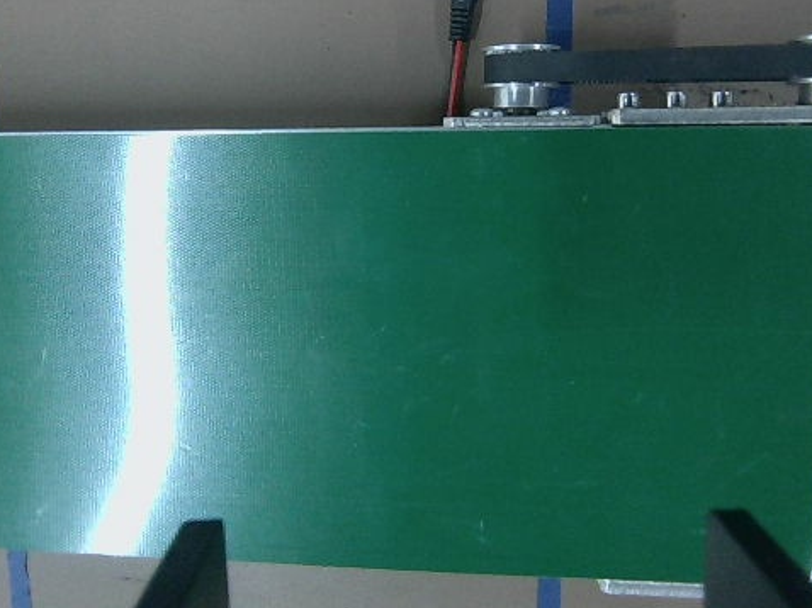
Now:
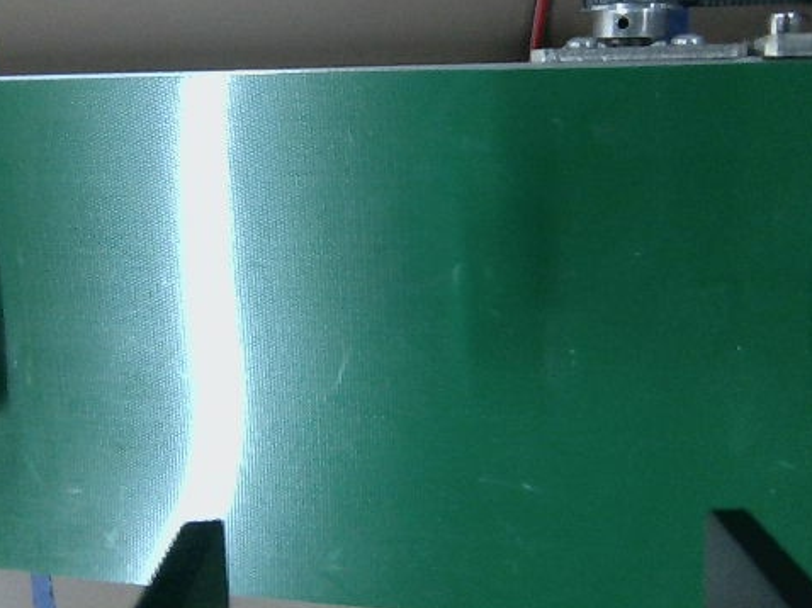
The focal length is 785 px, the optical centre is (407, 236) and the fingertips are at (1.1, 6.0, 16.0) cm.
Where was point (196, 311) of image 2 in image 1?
[137, 321]
